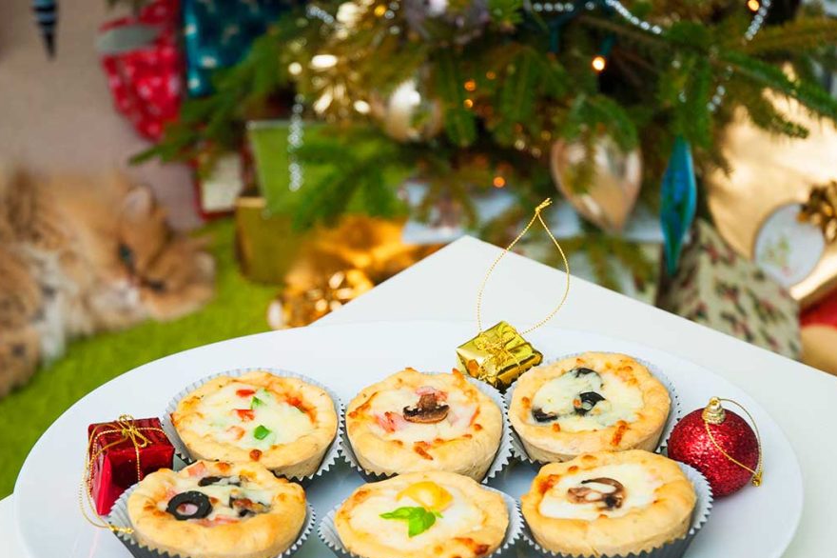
Can you tell how far the mini pizza cupcake located at (214, 527) is from the camera? Answer in a sentence. Answer: Measured from the camera, the mini pizza cupcake located at (214, 527) is 628 mm away.
Could you estimate how much farther the point at (608, 376) is from the camera than the golden brown pastry crust located at (224, 534)? Answer in a sentence. Answer: Relative to the golden brown pastry crust located at (224, 534), the point at (608, 376) is further back by 103 mm.
i need the depth for the gold gift box ornament located at (503, 337)
Answer in a sentence. Answer: Measured from the camera, the gold gift box ornament located at (503, 337) is 758 mm away.
